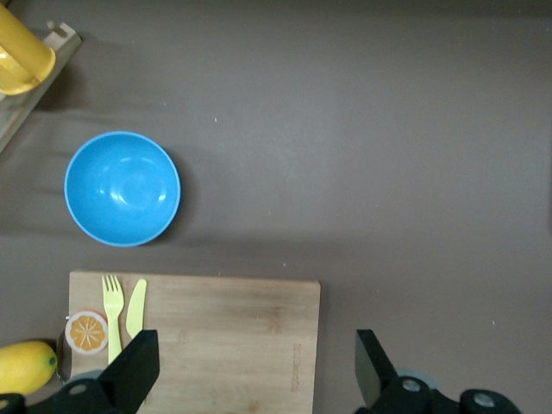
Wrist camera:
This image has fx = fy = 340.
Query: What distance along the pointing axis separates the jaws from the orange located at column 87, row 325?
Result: 25.7 centimetres
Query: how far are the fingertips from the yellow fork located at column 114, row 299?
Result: 33.8 centimetres
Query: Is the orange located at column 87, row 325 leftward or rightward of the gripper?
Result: Left
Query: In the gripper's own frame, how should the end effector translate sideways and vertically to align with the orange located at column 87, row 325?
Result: 23.9 centimetres left, then 11.0 centimetres down
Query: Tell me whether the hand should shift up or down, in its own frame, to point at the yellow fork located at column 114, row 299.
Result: Down
